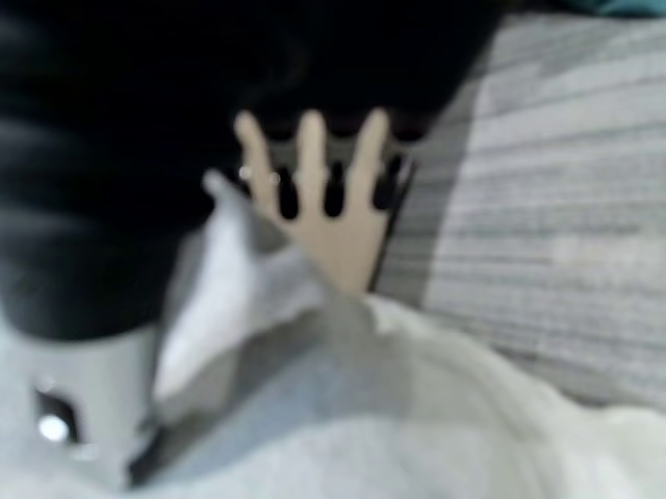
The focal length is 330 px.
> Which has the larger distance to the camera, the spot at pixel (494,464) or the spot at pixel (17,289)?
The spot at pixel (494,464).
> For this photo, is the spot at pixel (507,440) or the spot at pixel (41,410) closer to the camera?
The spot at pixel (41,410).
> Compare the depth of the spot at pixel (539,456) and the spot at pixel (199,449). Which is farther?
The spot at pixel (539,456).
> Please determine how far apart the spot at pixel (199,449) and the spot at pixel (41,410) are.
4.2 cm.
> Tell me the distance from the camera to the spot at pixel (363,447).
10.1 cm.
